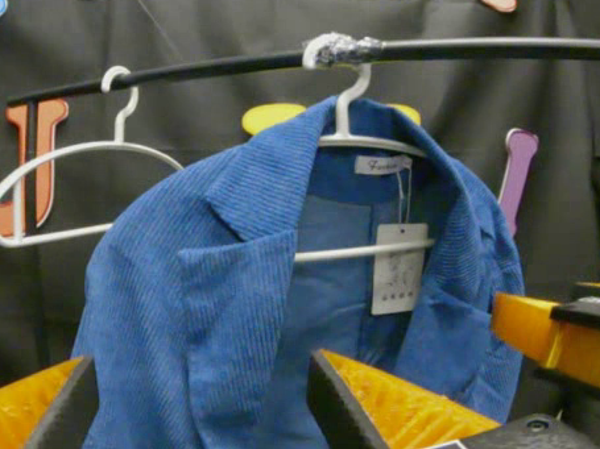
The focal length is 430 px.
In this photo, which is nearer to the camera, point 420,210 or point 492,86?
point 420,210

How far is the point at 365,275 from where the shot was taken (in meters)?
0.34

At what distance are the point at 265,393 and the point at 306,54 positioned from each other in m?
0.26

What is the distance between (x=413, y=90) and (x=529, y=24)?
0.36 meters

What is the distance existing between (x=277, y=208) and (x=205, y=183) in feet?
0.16

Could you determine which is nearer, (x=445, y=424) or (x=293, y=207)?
(x=445, y=424)

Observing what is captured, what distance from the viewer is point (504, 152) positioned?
77.8cm

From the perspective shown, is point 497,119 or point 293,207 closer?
point 293,207

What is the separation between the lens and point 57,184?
0.64 meters

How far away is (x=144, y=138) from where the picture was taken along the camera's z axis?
649 mm

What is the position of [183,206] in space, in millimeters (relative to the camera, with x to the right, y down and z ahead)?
(-72, -13, 255)

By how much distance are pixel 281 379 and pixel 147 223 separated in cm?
17.0

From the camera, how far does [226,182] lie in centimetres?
25.6

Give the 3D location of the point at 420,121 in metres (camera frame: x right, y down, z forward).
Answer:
(0.234, -0.211, 0.757)

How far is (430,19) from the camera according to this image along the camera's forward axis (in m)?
0.74

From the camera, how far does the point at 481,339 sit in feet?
1.09

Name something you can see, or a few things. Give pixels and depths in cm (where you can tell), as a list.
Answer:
- empty white hanger (53,177)
- blue jacket (211,328): 25.3 cm
- black rail (529,49): 23.7 cm

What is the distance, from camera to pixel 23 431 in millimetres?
80
